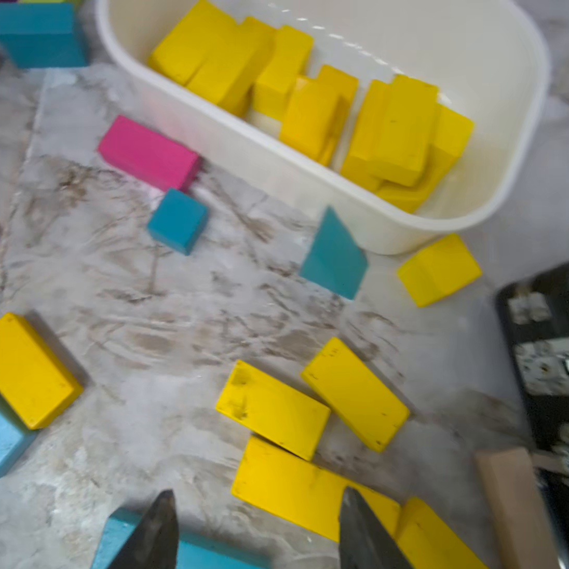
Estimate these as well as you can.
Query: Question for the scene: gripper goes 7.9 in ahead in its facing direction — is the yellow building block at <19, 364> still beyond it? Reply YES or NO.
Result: NO
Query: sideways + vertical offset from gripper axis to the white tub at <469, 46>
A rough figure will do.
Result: Right 5 in; up 5 in
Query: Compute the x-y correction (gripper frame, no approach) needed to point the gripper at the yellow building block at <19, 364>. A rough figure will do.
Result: Left 5 in; down 1 in
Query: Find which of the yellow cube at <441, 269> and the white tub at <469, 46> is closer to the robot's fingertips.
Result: The yellow cube
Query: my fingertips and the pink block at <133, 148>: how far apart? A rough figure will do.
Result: About 8 in
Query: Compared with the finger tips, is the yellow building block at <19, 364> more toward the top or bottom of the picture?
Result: Top
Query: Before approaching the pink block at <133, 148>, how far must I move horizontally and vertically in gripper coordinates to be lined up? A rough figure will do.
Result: Left 3 in; up 3 in
